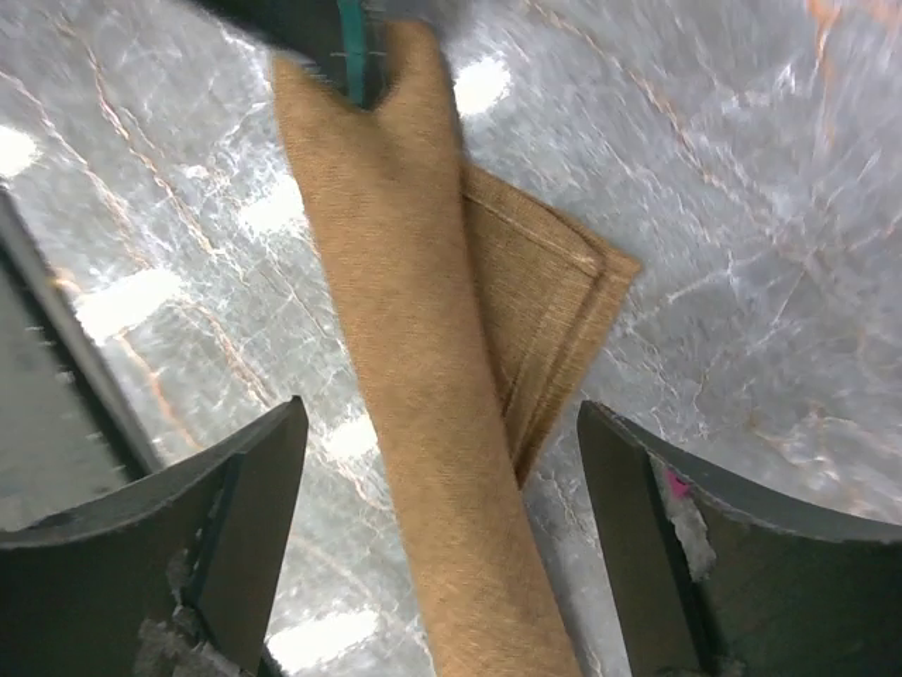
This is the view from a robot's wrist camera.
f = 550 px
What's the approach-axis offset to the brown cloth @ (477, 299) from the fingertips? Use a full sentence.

Ignoring sideways offset, the brown cloth @ (477, 299) is ahead of the fingertips along the approach axis by 61 mm.

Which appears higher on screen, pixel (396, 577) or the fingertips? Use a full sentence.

In the image, the fingertips appear higher than pixel (396, 577).

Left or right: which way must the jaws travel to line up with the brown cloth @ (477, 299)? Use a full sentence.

Measured against the claw, the brown cloth @ (477, 299) lies right.

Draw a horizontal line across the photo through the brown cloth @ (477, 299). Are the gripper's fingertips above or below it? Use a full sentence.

The gripper's fingertips appear below the brown cloth @ (477, 299) in the photo.

